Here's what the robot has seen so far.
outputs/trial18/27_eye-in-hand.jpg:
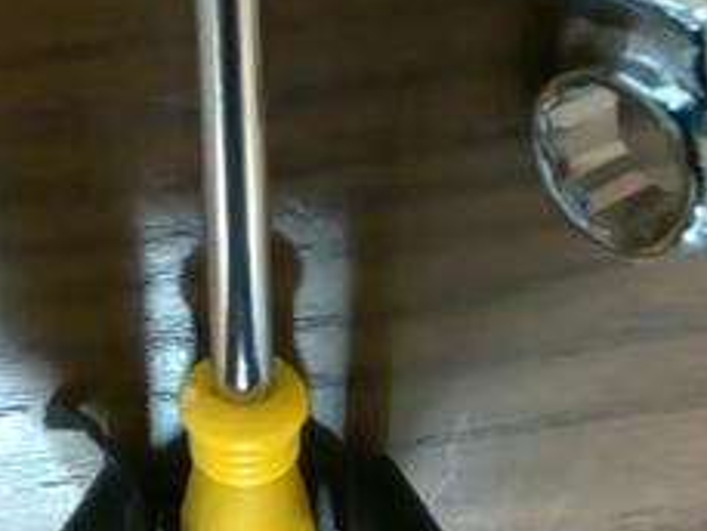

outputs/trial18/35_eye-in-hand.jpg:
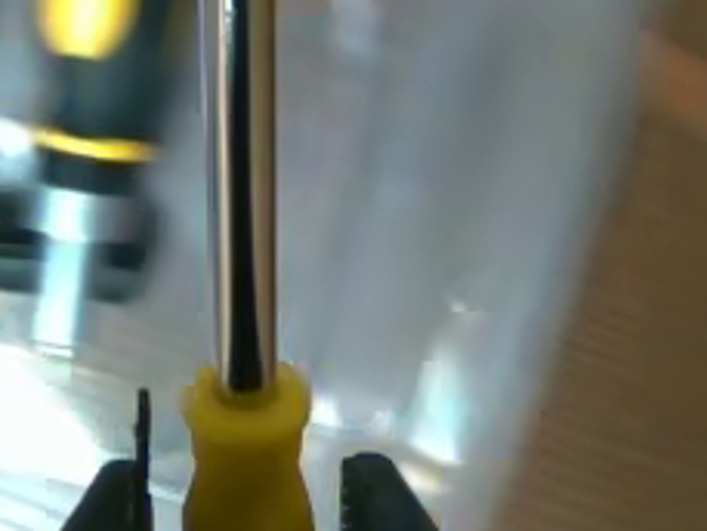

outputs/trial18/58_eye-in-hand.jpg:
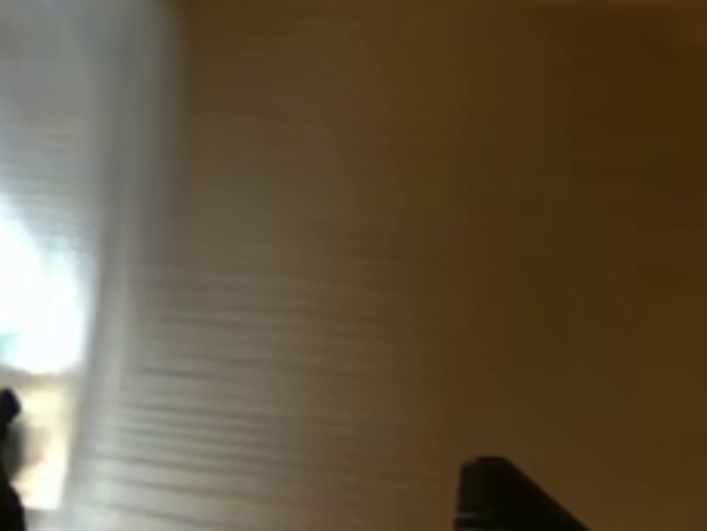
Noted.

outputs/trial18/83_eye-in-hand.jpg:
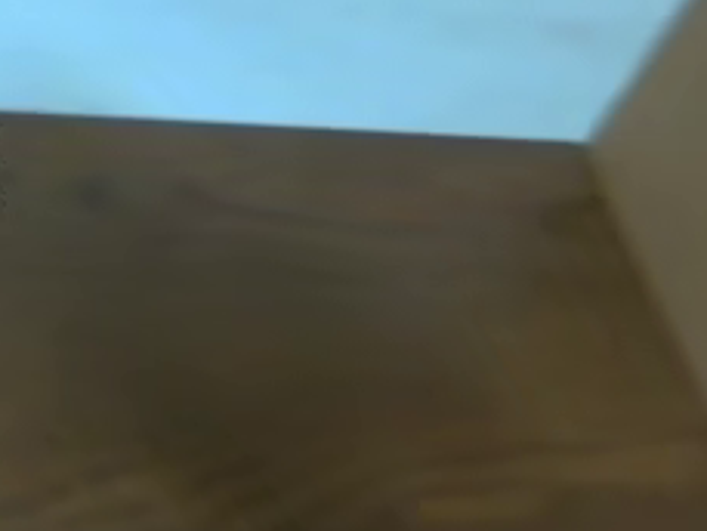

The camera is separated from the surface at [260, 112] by eighty-three centimetres.
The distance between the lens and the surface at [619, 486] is seventy-three centimetres.
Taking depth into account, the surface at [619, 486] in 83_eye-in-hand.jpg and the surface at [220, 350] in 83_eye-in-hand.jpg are twenty-nine centimetres apart.
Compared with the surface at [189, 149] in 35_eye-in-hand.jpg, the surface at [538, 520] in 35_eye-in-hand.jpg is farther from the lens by four centimetres.
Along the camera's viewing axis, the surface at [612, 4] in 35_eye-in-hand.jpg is twenty-three centimetres out.
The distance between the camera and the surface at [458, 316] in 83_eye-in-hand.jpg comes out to seventy-eight centimetres.
